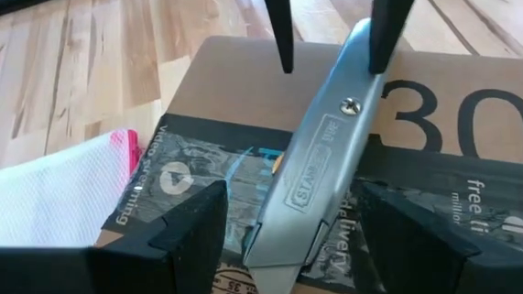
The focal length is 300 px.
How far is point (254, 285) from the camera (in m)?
0.123
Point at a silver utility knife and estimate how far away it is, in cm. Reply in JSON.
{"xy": [314, 175], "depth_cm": 12.9}
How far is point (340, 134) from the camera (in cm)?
13.5
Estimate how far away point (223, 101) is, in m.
0.172
